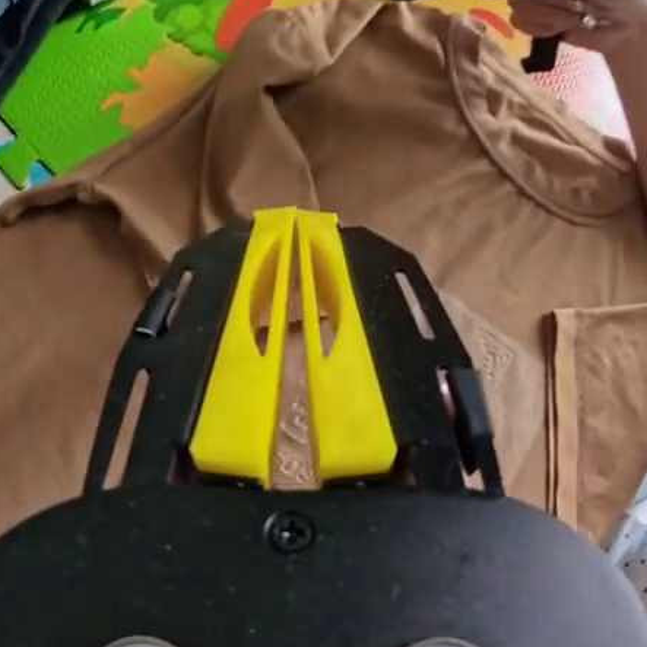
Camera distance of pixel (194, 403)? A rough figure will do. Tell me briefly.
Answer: The depth of pixel (194, 403) is 3 inches.
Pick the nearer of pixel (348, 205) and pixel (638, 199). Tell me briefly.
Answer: Comparing pixel (348, 205) with pixel (638, 199), the nearer to the camera is pixel (348, 205).
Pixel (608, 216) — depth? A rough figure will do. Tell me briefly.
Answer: The z-distance from the camera to pixel (608, 216) is 14 inches.
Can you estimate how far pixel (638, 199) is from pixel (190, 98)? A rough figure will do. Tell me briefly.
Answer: The 3D distance between pixel (190, 98) and pixel (638, 199) comes to 19 inches.
